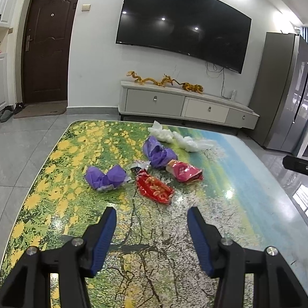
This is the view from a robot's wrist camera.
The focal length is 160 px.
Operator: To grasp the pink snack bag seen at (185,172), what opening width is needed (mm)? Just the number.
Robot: 38
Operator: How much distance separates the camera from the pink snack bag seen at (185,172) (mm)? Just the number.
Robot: 294
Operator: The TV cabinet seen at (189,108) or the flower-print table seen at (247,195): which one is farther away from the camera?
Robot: TV cabinet
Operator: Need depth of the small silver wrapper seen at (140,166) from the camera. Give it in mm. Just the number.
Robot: 290
